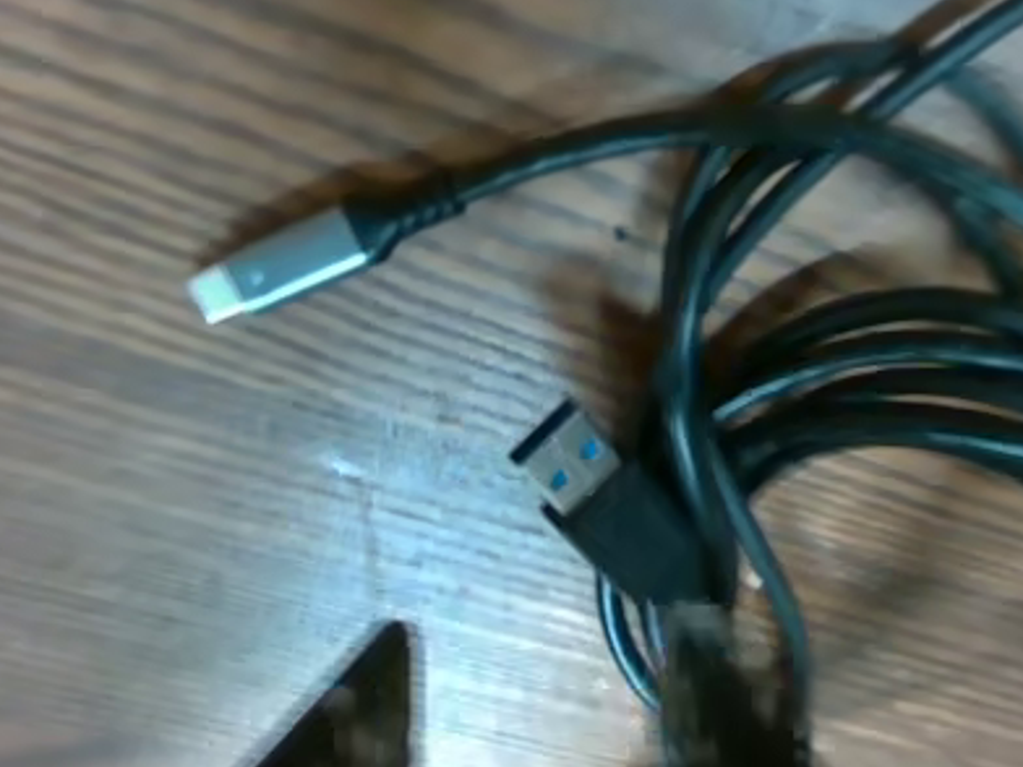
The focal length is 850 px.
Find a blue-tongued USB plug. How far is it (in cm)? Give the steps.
Position in the image: (585, 476)
Edge pixels: (533, 429), (703, 598)
Span in pixels = sqrt((703 - 533)^2 + (598 - 429)^2) = 240 px
Real span ≈ 4.0 cm
Depth = focal length * real span / span in pixels = 850 * 4.0 / 240 = 14.2 cm
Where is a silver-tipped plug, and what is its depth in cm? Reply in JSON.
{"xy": [272, 283], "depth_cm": 12.5}
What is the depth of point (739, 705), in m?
0.07
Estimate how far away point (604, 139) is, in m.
0.12
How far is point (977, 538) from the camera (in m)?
0.16
